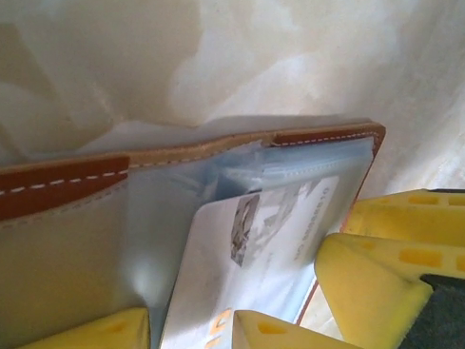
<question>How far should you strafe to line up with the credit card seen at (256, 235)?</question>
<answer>1.6 cm to the right</answer>
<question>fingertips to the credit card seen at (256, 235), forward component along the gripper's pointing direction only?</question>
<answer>1.1 cm</answer>
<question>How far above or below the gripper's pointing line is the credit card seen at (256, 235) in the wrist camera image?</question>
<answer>2.0 cm up</answer>
